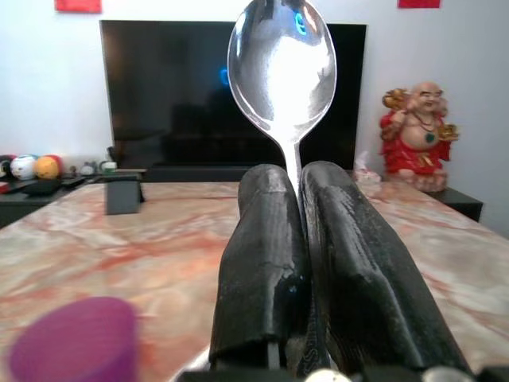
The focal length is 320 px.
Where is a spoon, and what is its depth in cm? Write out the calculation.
Position in the image: (282, 64)
Edge pixels: (235, 99), (332, 99)
Apparent span = 332 - 235 = 97 px
Actual span ~ 3.6 cm
Depth = focal length * actual span / apparent span = 320 * 3.6 / 97 = 11.9 cm
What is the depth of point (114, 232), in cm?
56.2
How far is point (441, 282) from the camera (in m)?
0.413
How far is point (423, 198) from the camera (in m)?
0.777
